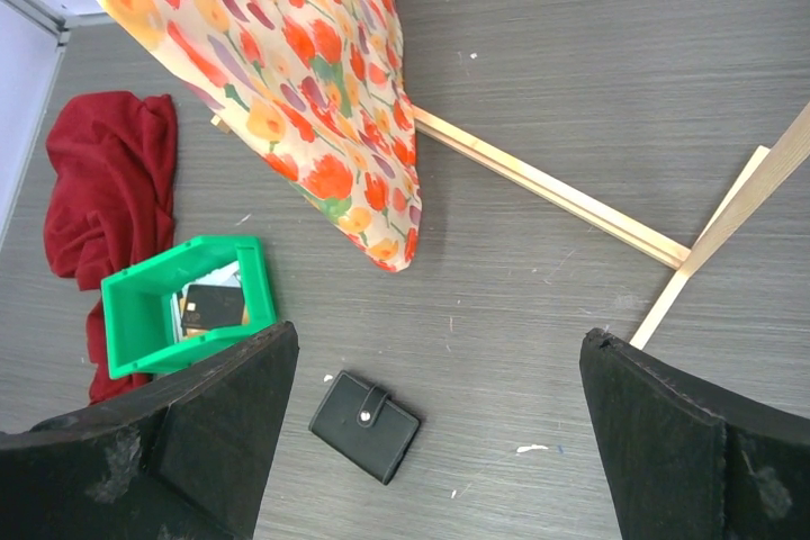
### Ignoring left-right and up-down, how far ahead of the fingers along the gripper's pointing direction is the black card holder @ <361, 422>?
About 5 inches.

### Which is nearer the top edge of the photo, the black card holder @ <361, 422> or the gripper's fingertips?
The gripper's fingertips.

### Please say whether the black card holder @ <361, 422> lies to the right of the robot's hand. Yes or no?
No.

